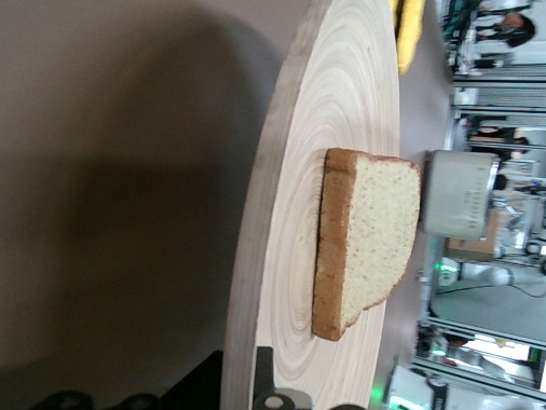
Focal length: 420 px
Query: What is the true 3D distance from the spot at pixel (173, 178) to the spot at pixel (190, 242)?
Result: Best guess: 3.9cm.
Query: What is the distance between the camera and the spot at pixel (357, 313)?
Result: The camera is 22.1cm from the spot at pixel (357, 313).
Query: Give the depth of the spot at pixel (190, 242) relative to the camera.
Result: Looks like 22.6cm.
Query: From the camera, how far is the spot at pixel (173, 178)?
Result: Estimated at 20.6cm.
